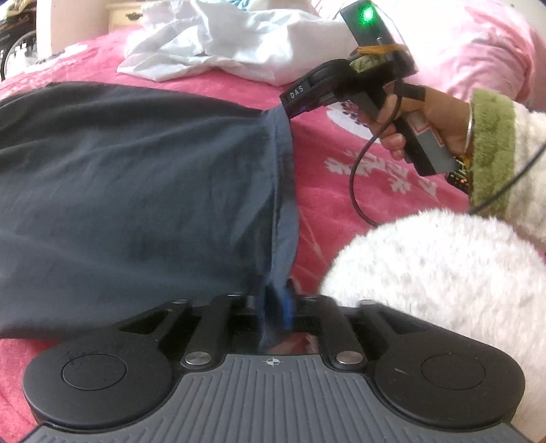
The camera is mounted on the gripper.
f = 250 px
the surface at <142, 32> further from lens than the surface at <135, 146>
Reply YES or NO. YES
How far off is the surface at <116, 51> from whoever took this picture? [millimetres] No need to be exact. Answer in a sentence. The surface at <116, 51> has a depth from the camera of 404 mm.
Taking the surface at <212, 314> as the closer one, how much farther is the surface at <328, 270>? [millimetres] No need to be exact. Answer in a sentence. The extra depth of the surface at <328, 270> over the surface at <212, 314> is 99 mm.
